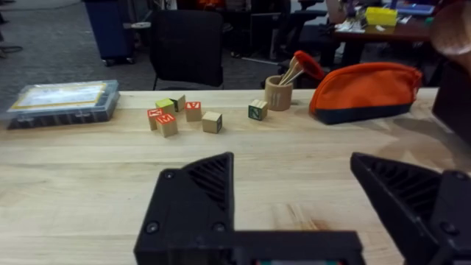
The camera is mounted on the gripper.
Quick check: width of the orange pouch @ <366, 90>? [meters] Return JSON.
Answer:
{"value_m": 0.113}
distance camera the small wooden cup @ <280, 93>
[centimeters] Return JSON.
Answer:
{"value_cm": 55.9}
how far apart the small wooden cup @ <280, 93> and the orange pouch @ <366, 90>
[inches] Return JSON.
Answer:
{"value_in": 6.7}
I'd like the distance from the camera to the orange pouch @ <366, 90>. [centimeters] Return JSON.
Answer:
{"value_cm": 53.4}
